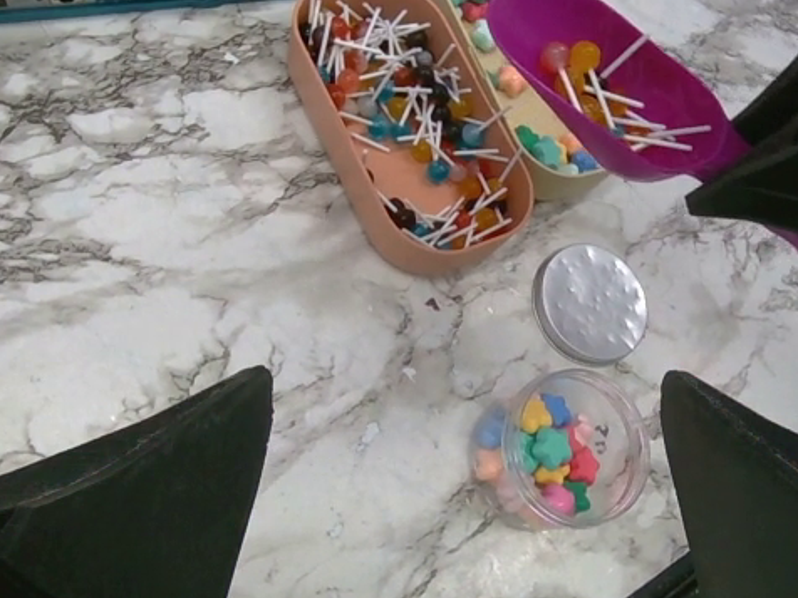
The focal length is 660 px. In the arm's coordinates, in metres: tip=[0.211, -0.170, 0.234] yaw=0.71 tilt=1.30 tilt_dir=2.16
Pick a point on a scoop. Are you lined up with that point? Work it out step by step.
Scoop: at (532, 14)
Where the gripper would land if it went straight down: (312, 494)
Offset right in the image ≈ 0.048 m
Offset up in the image ≈ 0.187 m
Image right, in the arm's axes = (cos(yaw), sin(yaw)) = (cos(0.71), sin(0.71)) = (0.758, 0.652)
Image up, in the arm's axes = (-sin(yaw), cos(yaw)) = (-0.652, 0.758)
Move = offset right × image right + offset up × image up = 0.048 × (0.758, 0.652) + 0.187 × (-0.652, 0.758) = (-0.086, 0.173) m
Target = tip + move = (0.211, -0.170) + (-0.086, 0.173) = (0.125, 0.003) m
Length of the move = √((-0.086)² + 0.173²) = 0.193 m
Lined up (within 0.02 m)? 0.193 ≥ 0.02, so no
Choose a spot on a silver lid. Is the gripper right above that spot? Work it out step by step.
Silver lid: at (587, 293)
Where the gripper would land if it went straight down: (312, 494)
Offset right in the image ≈ 0.164 m
Offset up in the image ≈ 0.136 m
Image right, in the arm's axes = (cos(yaw), sin(yaw)) = (cos(0.71), sin(0.71)) = (0.758, 0.652)
Image up, in the arm's axes = (-sin(yaw), cos(yaw)) = (-0.652, 0.758)
Move = offset right × image right + offset up × image up = 0.164 × (0.758, 0.652) + 0.136 × (-0.652, 0.758) = (0.036, 0.210) m
Target = tip + move = (0.211, -0.170) + (0.036, 0.210) = (0.247, 0.040) m
Length of the move = √(0.036² + 0.210²) = 0.213 m
Lined up (within 0.02 m)? 0.213 ≥ 0.02, so no
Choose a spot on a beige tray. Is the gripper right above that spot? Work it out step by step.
Beige tray: at (528, 111)
Where the gripper would land if it went straight down: (312, 494)
Offset right in the image ≈ 0.123 m
Offset up in the image ≈ 0.274 m
Image right, in the arm's axes = (cos(yaw), sin(yaw)) = (cos(0.71), sin(0.71)) = (0.758, 0.652)
Image up, in the arm's axes = (-sin(yaw), cos(yaw)) = (-0.652, 0.758)
Move = offset right × image right + offset up × image up = 0.123 × (0.758, 0.652) + 0.274 × (-0.652, 0.758) = (-0.085, 0.288) m
Target = tip + move = (0.211, -0.170) + (-0.085, 0.288) = (0.126, 0.118) m
Length of the move = √((-0.085)² + 0.288²) = 0.300 m
Lined up (within 0.02 m)? 0.300 ≥ 0.02, so no
